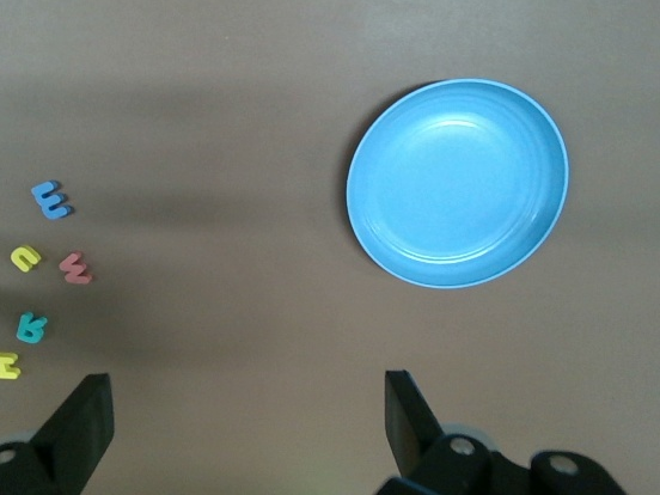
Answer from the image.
For the sky blue plate, the width is 7.7 inches.
